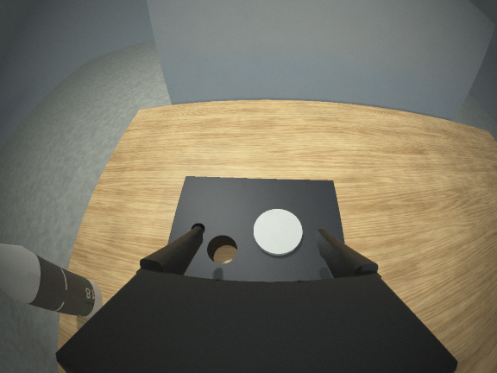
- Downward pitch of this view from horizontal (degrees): 55
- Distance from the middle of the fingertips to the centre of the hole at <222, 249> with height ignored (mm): 36
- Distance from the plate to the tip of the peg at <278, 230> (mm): 6
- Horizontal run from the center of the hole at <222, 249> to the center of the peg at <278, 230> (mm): 57
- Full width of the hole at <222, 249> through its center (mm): 30
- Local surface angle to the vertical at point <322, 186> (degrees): 90
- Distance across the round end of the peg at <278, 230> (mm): 48
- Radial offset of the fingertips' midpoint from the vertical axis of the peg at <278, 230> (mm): 27
